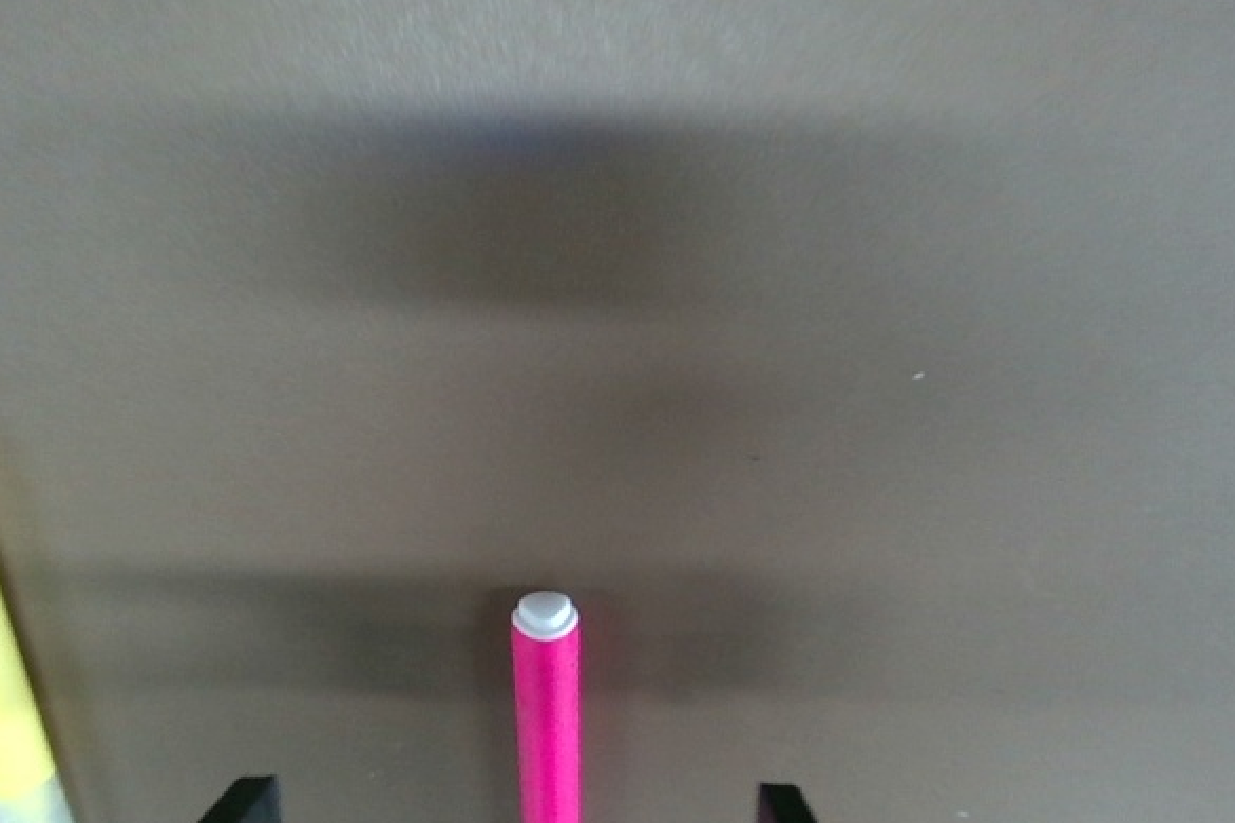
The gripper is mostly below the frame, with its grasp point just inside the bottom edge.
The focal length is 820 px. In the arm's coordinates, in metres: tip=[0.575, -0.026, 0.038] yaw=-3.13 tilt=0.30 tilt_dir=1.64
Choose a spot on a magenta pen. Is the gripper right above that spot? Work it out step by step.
Magenta pen: at (543, 617)
Spot straight below the gripper: (529, 696)
Offset right in the picture ≈ 0.004 m
Offset up in the picture ≈ 0.020 m
Picture right, in the arm's axes = (cos(yaw), sin(yaw)) = (cos(-3.13), sin(-3.13)) = (-1.000, -0.012)
Picture up, in the arm's axes = (-sin(yaw), cos(yaw)) = (0.012, -1.000)
Move = offset right × picture right + offset up × picture up = 0.004 × (-1.000, -0.012) + 0.020 × (0.012, -1.000) = (-0.004, -0.020) m
Goal = tip + move = (0.575, -0.026) + (-0.004, -0.020) = (0.571, -0.046) m
Length of the move = √((-0.004)² + (-0.020)²) = 0.02040 m
Lined up (within 0.02 m)? 0.02040 ≥ 0.02, so no
